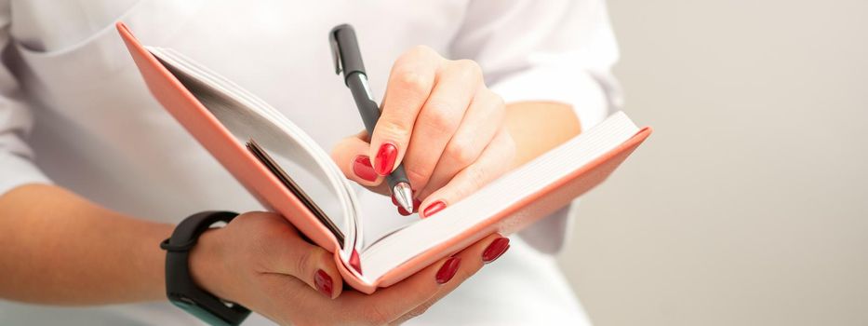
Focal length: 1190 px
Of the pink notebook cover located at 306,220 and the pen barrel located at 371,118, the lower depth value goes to the pink notebook cover.
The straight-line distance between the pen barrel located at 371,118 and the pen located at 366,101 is 18 mm.
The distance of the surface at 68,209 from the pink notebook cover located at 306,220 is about 326 mm.
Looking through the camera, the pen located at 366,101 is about 712 mm away.
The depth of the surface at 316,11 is 871 mm.
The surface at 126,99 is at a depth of 856 mm.
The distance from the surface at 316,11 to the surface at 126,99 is 151 mm.
